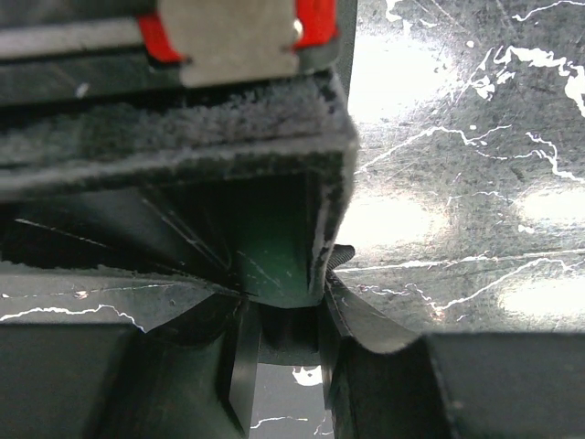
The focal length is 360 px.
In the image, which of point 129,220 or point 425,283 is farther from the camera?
point 425,283

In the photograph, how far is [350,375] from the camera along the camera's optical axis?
62 mm

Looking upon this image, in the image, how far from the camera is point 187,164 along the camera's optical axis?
3.7cm

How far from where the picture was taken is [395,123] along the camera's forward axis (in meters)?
0.14

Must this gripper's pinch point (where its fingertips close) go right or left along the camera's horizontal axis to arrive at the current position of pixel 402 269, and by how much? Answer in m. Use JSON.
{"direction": "right", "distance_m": 0.052}

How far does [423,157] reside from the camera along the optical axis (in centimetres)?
14.8

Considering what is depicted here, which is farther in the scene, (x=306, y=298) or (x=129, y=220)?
(x=306, y=298)

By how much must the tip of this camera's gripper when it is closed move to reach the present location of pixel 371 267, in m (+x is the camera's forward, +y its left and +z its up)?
(0.013, -0.037, -0.001)

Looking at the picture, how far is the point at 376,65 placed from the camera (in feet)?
0.44

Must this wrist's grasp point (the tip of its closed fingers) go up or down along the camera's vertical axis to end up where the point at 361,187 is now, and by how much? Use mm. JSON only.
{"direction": "up", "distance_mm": 34}

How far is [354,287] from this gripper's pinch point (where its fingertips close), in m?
0.04

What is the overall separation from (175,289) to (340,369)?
101 millimetres

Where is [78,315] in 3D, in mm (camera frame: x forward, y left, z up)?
(152, 93, -40)

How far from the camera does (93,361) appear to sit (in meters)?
0.03

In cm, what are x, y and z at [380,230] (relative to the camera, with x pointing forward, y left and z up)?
(15.6, -3.8, -0.3)

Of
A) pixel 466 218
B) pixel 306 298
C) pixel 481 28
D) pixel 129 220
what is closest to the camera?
pixel 129 220

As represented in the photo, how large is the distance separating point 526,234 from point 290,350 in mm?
122

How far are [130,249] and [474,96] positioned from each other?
14.0cm

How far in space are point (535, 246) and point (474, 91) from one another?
0.267ft

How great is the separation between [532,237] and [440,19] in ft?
0.35

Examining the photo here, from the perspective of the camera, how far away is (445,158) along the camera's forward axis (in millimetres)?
149

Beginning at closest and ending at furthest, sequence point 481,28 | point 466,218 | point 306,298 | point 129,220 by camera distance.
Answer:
point 129,220
point 306,298
point 481,28
point 466,218

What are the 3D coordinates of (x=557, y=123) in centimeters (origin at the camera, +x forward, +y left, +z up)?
(15.0, -11.2, 4.3)

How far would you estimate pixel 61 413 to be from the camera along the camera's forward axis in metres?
0.03

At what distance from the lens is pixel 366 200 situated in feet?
0.50

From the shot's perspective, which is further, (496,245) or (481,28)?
(496,245)

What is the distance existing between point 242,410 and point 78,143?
0.249ft
